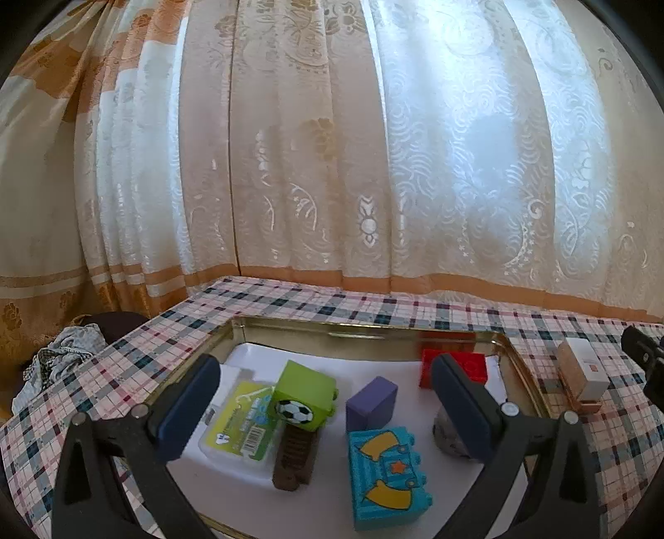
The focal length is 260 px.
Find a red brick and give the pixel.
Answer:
(469, 367)

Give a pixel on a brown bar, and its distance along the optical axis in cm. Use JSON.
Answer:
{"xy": [295, 460], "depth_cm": 13.7}

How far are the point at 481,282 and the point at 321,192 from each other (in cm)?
30.3

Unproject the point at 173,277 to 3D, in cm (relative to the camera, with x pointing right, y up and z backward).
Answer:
(-40.1, 1.8, -58.7)

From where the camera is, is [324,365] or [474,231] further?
[474,231]

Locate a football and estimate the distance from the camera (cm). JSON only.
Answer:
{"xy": [306, 400], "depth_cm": 14.8}

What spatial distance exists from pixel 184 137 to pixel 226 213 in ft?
0.634

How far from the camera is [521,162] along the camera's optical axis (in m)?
0.249

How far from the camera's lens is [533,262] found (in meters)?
0.301

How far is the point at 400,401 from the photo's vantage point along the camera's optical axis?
0.198 m

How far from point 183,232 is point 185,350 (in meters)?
0.310

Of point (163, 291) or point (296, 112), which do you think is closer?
point (296, 112)

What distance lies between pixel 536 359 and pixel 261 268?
1.618 ft

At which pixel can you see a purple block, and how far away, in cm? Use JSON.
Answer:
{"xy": [370, 403], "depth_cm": 15.6}

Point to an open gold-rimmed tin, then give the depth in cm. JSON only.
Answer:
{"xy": [525, 373], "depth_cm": 15.1}

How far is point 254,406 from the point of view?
167 mm

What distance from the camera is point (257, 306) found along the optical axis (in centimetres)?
39.7

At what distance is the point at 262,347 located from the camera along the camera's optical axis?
0.269 meters

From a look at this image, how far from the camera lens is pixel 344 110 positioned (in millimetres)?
312

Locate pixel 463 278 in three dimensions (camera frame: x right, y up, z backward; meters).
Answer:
(0.230, 0.009, -0.378)

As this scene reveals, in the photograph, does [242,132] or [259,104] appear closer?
[259,104]

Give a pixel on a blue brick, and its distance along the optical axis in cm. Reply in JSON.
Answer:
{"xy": [388, 477], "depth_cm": 10.8}

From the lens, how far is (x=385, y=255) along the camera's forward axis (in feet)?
1.287
